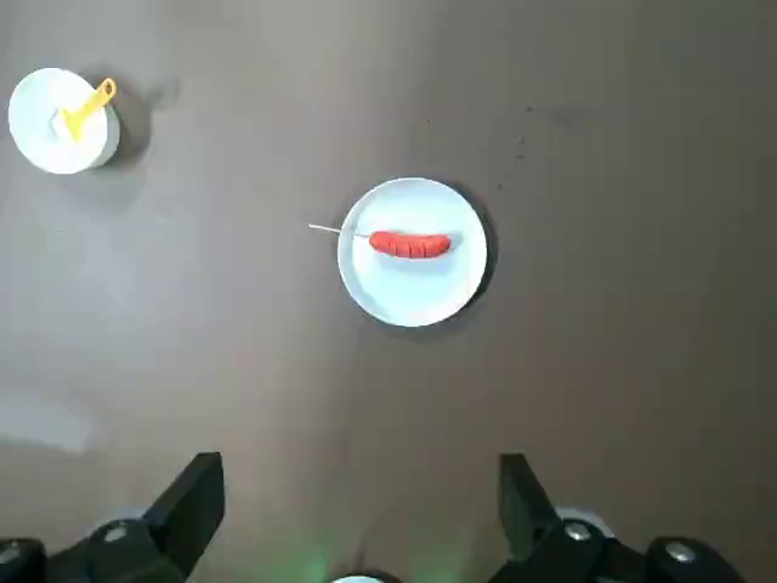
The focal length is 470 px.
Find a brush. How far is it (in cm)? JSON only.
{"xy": [89, 106], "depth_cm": 54.2}
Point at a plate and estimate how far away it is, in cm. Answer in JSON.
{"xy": [413, 299], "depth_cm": 60.6}
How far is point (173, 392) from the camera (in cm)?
64.6
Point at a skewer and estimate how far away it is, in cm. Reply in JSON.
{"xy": [327, 228], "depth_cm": 59.9}
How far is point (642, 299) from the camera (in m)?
0.595
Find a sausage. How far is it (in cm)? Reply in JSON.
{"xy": [410, 245], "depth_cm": 56.9}
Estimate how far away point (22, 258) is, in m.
0.624
